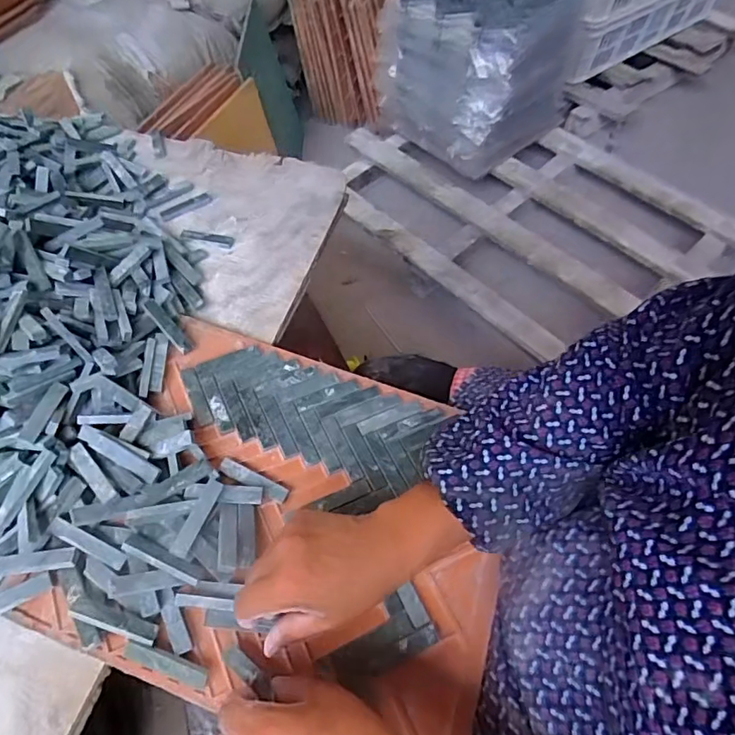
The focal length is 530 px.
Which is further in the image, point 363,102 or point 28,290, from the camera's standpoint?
point 363,102

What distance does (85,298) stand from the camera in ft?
1.588

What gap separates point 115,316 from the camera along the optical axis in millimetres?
479

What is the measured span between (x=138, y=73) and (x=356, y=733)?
43.47 inches

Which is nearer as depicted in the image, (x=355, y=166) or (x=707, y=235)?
(x=707, y=235)

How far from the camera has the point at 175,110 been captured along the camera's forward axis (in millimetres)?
957

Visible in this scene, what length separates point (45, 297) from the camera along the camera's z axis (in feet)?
1.563

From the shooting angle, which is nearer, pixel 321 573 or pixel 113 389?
pixel 321 573

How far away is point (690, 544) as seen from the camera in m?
0.270

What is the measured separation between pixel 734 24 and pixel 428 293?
3.880 feet

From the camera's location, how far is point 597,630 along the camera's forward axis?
337 mm

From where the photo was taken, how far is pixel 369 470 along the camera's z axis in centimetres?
45.7

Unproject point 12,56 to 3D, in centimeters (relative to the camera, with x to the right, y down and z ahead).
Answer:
(-63.3, -55.2, 90.1)

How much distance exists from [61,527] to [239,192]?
42.2 cm

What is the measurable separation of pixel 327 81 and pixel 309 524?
141.8cm

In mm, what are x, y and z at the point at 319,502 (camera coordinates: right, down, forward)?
(-42, 114, 437)

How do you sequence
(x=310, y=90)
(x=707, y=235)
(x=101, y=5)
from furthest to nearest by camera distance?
(x=310, y=90) → (x=707, y=235) → (x=101, y=5)

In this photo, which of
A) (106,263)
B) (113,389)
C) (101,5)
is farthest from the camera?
(101,5)

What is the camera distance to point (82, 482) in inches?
15.78

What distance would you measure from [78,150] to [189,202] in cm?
17.3

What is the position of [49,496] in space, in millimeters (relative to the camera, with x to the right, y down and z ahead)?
(-254, 103, 395)

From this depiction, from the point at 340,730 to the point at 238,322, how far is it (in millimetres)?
364

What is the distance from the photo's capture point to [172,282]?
53.8cm
